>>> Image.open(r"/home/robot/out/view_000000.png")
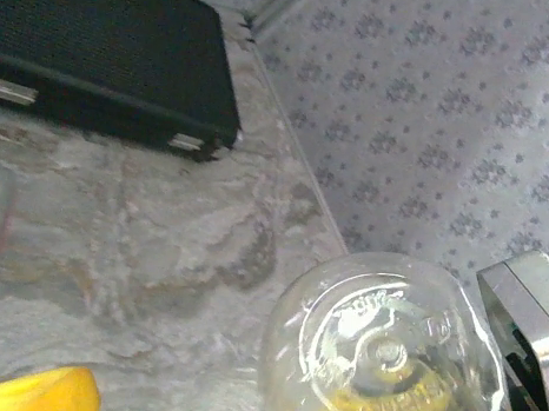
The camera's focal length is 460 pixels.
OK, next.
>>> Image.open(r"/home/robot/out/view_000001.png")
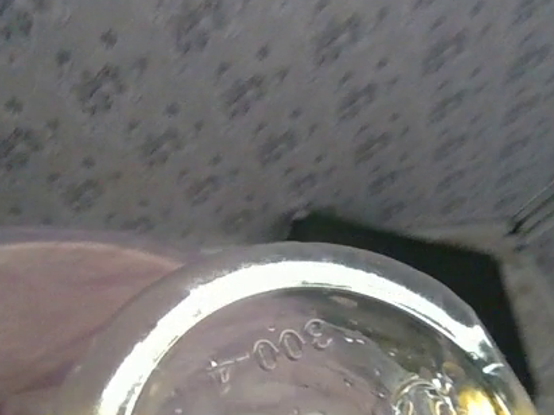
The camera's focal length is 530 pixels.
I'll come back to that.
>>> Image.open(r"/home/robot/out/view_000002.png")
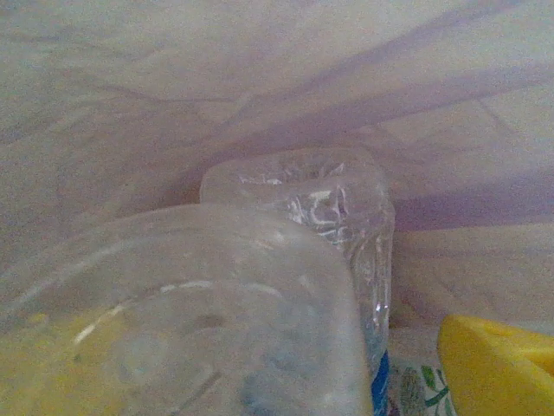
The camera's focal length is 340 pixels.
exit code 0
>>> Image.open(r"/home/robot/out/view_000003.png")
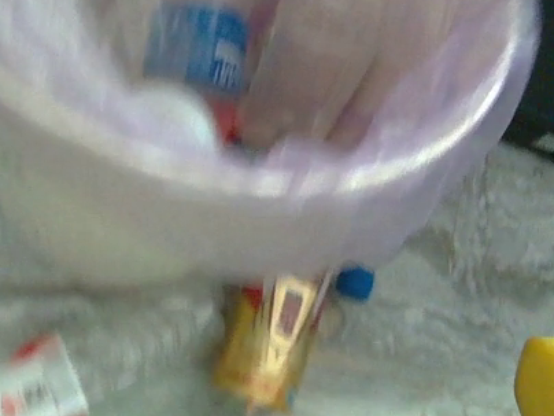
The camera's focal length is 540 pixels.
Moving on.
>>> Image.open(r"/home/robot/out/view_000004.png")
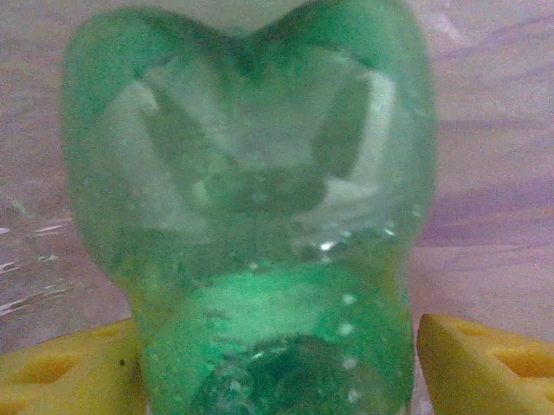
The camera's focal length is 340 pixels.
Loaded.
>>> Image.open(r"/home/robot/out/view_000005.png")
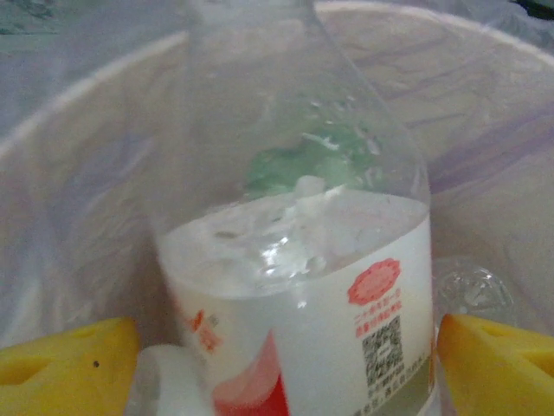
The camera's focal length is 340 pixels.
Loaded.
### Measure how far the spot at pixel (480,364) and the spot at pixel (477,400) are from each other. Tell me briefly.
Somewhere around 9 millimeters.

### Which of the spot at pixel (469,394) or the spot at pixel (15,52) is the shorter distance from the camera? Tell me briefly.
The spot at pixel (469,394), I think.

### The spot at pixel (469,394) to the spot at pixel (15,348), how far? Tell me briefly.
I get 103 millimeters.

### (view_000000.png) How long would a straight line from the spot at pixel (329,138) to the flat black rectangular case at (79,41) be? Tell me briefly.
454 millimeters

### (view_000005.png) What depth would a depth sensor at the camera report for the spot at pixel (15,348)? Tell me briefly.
Somewhere near 73 millimeters.

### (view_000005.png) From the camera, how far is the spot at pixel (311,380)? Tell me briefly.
It's about 76 millimeters away.

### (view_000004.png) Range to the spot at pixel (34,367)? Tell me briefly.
It's 69 millimeters away.

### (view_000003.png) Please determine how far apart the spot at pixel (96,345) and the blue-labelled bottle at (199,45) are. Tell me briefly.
Somewhere around 239 millimeters.

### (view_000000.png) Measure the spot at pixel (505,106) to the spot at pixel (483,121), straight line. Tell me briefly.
Around 36 millimeters.

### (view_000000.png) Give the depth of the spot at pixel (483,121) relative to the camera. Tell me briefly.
About 639 millimeters.

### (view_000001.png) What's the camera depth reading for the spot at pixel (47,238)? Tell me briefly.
That's 229 millimeters.

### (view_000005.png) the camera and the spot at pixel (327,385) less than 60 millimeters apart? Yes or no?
no

